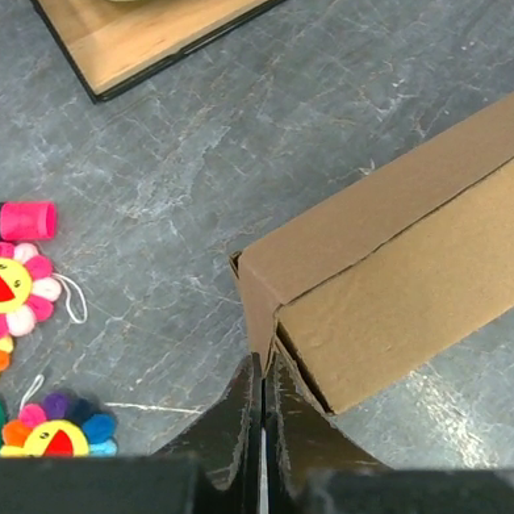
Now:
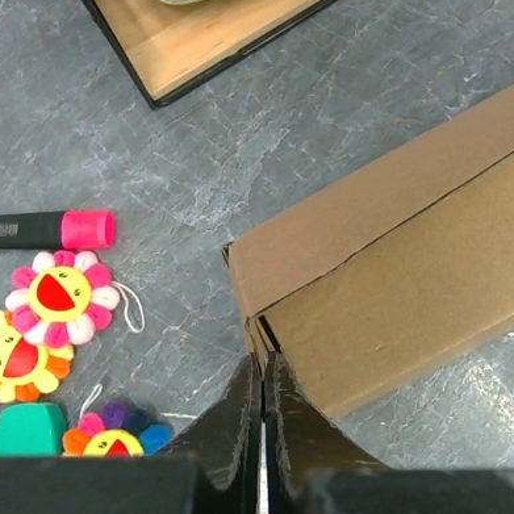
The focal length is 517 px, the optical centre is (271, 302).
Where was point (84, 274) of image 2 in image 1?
[24, 265]
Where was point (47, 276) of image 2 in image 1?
out of view
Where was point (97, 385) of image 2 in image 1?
[38, 377]
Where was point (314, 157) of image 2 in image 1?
[254, 153]
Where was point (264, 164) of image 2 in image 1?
[206, 160]
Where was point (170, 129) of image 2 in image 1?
[112, 123]
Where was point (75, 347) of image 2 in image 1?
[15, 339]
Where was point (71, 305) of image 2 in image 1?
[11, 296]
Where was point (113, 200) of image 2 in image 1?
[54, 192]
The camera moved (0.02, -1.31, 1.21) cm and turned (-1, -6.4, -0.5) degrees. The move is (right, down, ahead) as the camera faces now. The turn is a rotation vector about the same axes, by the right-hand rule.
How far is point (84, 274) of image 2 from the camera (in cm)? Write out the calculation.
Same point in image 1: (24, 265)
Lens distortion: small
With the camera's turn undone = (24, 265) rotated by (1, 6.4, 0.5) degrees = (92, 256)
Disparity in y = 256 - 274 = -18 px
Pixels from centre = 256 - 302 = -46 px
Depth = (focal length * move down - pixels from centre * move ahead) / disparity = (517 * (-1.31) - (-46) * 1.21) / (-18) = (-677.27 - (-55.66)) / (-18) = -621.61 / (-18) = 34.5 cm
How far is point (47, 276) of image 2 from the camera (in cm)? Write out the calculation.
Same point in image 1: out of view, so can't triangulate
Depth: about 34.2 cm
